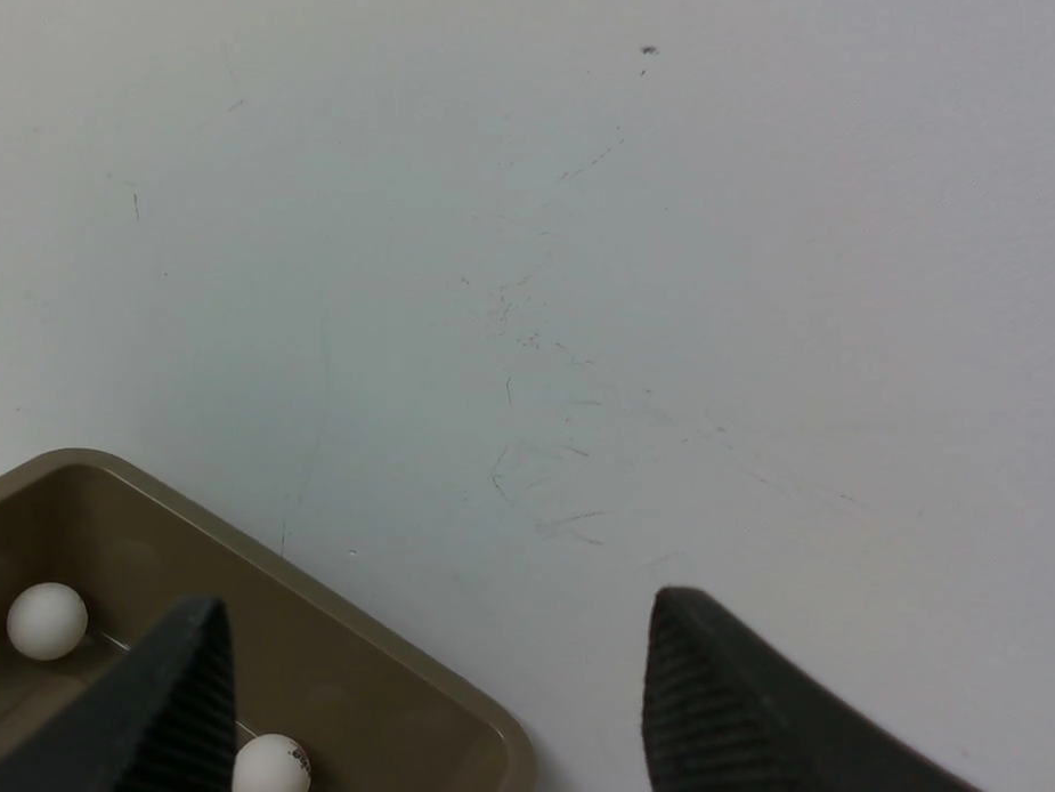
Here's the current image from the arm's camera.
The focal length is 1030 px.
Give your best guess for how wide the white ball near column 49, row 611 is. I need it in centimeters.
4.0 centimetres
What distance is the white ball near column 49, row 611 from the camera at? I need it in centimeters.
54.7 centimetres
